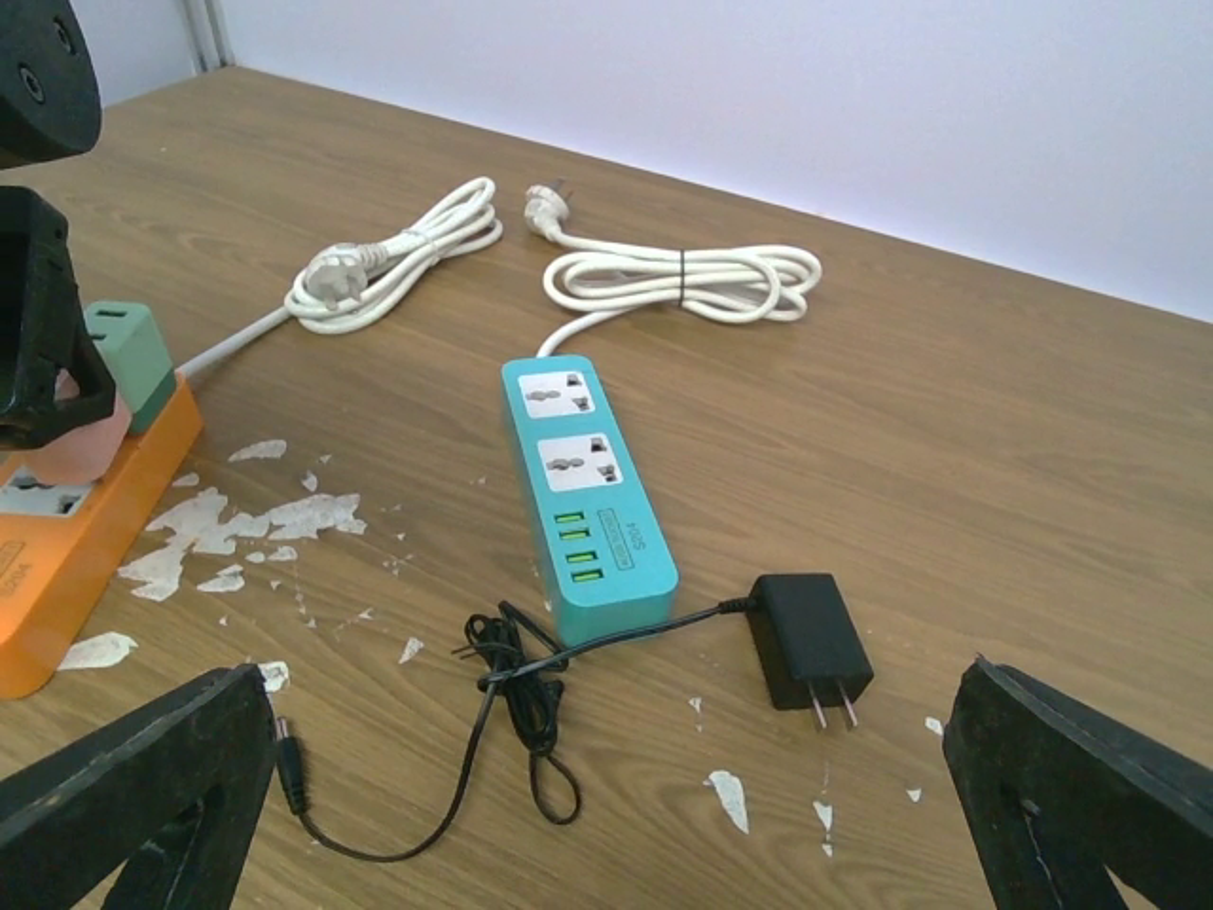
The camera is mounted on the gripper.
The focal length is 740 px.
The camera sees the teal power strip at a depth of thirty centimetres.
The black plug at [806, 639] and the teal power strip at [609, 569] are eight centimetres apart.
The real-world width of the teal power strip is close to five centimetres.
